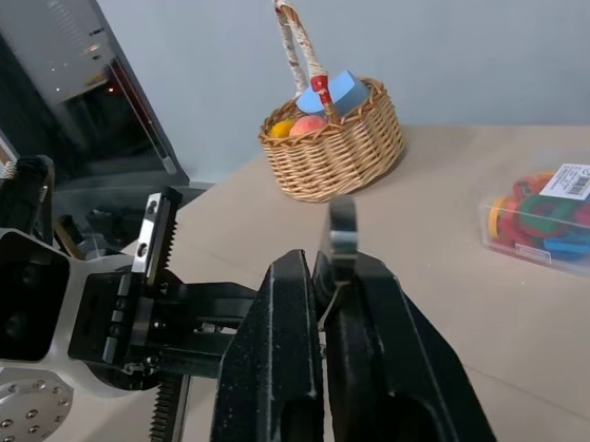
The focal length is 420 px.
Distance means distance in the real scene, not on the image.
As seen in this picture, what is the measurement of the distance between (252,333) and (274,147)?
1.661ft

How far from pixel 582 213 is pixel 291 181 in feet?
1.10

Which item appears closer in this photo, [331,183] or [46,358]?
[46,358]

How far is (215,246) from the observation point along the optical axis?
1.890 ft

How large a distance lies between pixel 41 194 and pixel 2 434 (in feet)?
0.47

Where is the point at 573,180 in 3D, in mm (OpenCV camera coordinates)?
(234, -34, 360)

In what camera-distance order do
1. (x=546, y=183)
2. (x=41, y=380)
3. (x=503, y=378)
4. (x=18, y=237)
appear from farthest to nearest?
(x=546, y=183)
(x=503, y=378)
(x=41, y=380)
(x=18, y=237)

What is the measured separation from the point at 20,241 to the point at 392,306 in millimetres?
134

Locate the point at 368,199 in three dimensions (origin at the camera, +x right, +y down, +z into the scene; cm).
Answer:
(9.3, -2.7, 53.5)

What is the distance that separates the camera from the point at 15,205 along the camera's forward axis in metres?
0.16

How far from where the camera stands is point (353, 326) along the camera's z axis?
6.9 centimetres

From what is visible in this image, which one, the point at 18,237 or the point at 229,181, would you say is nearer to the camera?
the point at 18,237

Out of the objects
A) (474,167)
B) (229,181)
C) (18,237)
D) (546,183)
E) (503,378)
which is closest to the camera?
(18,237)

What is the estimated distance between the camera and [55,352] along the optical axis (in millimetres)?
161

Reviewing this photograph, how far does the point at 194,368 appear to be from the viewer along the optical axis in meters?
0.17

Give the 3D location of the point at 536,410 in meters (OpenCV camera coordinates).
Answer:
(0.155, 0.122, 0.270)

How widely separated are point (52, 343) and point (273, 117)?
1.750 ft

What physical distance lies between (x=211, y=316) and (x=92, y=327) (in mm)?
51

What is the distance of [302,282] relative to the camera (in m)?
0.08

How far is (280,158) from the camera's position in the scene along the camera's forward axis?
56.3cm

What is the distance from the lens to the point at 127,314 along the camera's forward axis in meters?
0.17

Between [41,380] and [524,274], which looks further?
[524,274]

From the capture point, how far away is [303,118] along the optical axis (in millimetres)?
544
